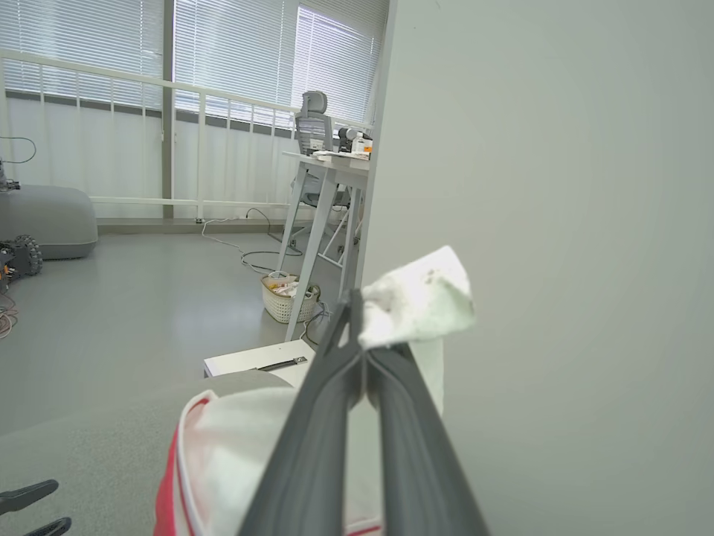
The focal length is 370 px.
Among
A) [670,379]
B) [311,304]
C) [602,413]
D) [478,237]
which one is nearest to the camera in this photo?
[670,379]

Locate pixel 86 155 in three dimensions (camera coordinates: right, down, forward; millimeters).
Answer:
(-1902, -793, 2486)

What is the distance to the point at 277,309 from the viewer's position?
167.0 cm

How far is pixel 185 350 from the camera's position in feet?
4.635

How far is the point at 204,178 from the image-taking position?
2.966 meters

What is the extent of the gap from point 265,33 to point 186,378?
2.728 m

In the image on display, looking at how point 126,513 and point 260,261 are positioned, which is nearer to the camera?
point 126,513

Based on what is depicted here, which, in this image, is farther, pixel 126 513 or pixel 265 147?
pixel 265 147

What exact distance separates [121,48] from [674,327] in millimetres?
3186

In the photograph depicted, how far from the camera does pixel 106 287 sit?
1.879 m

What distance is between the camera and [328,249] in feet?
9.119

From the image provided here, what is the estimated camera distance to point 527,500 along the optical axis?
53.6 centimetres

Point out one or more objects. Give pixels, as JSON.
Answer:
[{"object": "woven basket", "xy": [284, 304]}]

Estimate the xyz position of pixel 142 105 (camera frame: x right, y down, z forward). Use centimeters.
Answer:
(-155.0, -117.5, 257.0)

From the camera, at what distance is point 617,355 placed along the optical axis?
424 millimetres

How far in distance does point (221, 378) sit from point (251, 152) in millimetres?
2773

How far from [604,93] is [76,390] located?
59.54 inches

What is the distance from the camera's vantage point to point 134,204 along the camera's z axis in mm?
2750
